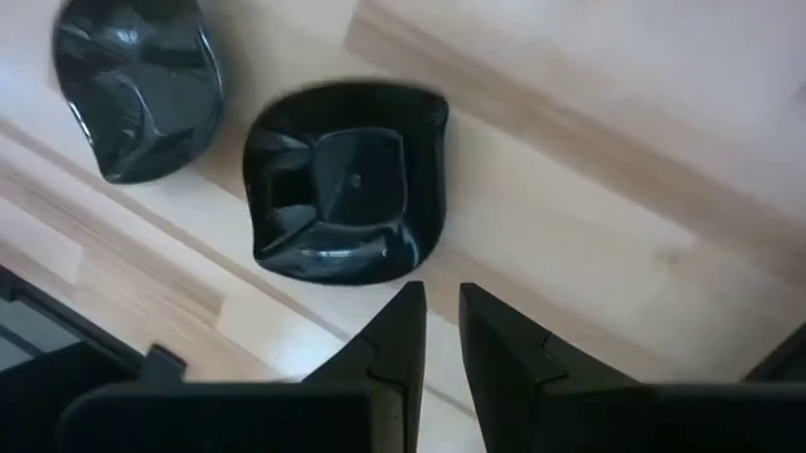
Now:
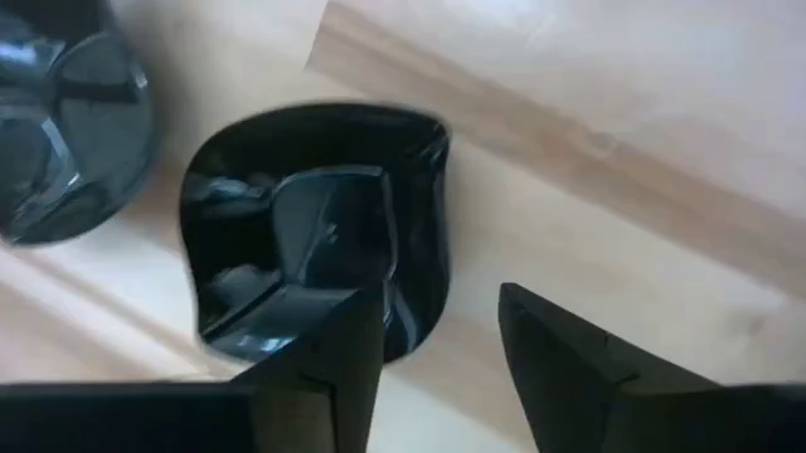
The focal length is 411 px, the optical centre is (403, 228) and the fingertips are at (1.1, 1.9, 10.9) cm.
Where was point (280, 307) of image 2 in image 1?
[317, 237]
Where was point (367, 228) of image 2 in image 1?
[384, 177]
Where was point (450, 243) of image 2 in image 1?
[447, 189]
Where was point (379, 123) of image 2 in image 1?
[398, 96]
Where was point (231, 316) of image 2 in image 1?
[277, 243]
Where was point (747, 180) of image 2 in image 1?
[674, 150]
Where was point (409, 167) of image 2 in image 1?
[417, 132]
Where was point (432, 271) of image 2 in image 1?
[432, 211]
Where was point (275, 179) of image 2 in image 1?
[315, 136]
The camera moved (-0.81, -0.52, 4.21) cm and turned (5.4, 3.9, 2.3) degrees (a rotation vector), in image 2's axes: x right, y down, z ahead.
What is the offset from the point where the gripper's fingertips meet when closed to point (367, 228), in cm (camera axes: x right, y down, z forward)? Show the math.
In image 1: (384, 177)
Lens distortion: small
With the camera's turn undone = (384, 177) rotated by (-5.4, -3.9, -2.3) degrees = (355, 217)
Shift in x = 355 - 367 = -12 px
Pixels from centre = 355 - 403 = -48 px
Depth = (focal length * move right - pixels from centre * move ahead) / shift = (411 * (-0.81) - (-48) * 4.21) / (-12) = (-332.91 - (-202.08)) / (-12) = -130.83 / (-12) = 10.9 cm
Right of the camera = (x - centre x) * depth / focal length = (367 - 403) * 10.9 / 411 = -1.0 cm
Down from the camera = (y - centre y) * depth / focal length = (228 - 228) * 10.9 / 411 = 0.0 cm
Offset = (right, down, depth) - fingertips = (-1.0, 0.0, 10.9) - (1.1, 1.9, 10.9) = (-2.1, -1.9, 0.0) cm
Would closing now pinch that exact spot? maybe
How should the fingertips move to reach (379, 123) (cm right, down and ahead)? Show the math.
In image 1: (398, 96)
Lens distortion: small
With the camera's turn undone = (398, 96) rotated by (-5.4, -3.9, -2.3) degrees = (366, 138)
Shift in y = 138 - 123 = 15 px
Pixels from centre = 138 - 228 = -90 px
Depth = (focal length * move down - pixels from centre * move ahead) / shift = (411 * (-0.52) - (-90) * 4.21) / 15 = (-213.72 - (-378.9)) / 15 = 165.18 / 15 = 11.0 cm
Right of the camera = (x - centre x) * depth / focal length = (379 - 403) * 11.0 / 411 = -0.6 cm
Down from the camera = (y - centre y) * depth / focal length = (123 - 228) * 11.0 / 411 = -2.8 cm
Offset = (right, down, depth) - fingertips = (-0.6, -2.8, 11.0) - (1.1, 1.9, 10.9) = (-1.7, -4.7, 0.1) cm
Would closing now pinch that exact spot? no
